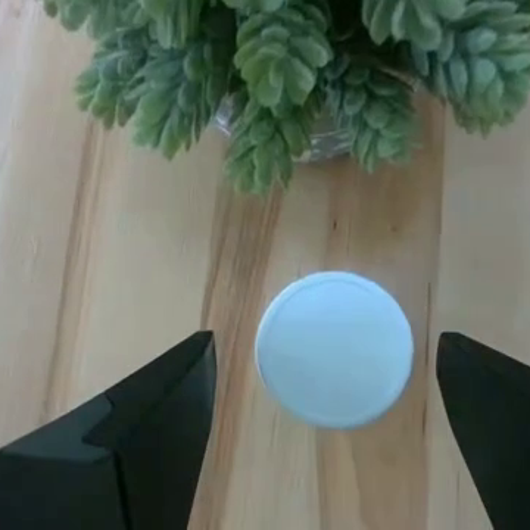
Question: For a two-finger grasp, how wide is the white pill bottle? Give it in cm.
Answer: About 3.7 centimetres.

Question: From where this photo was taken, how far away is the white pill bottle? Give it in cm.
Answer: About 11.0 centimetres.

